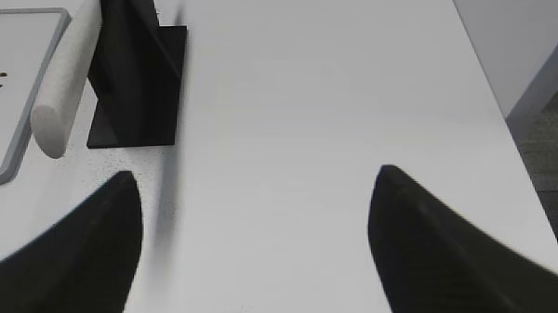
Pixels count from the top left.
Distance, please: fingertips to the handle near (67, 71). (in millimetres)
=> Something like 194 mm.
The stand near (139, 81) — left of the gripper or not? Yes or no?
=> yes
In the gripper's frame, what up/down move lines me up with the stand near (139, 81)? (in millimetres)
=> It's 72 mm down.
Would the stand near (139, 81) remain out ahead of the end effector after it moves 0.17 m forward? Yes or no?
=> yes
